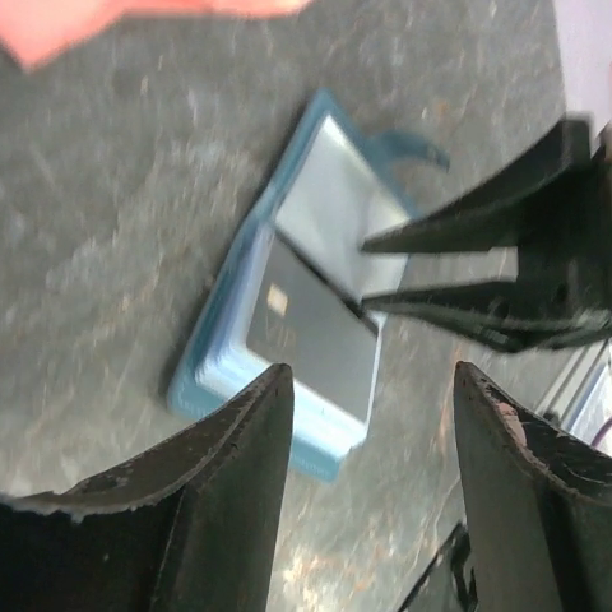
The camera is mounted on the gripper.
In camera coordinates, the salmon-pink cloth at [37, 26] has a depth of 6.3 inches.
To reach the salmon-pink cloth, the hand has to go left.
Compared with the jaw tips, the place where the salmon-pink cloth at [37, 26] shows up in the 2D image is higher.
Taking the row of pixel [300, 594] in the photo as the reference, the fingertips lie above it.
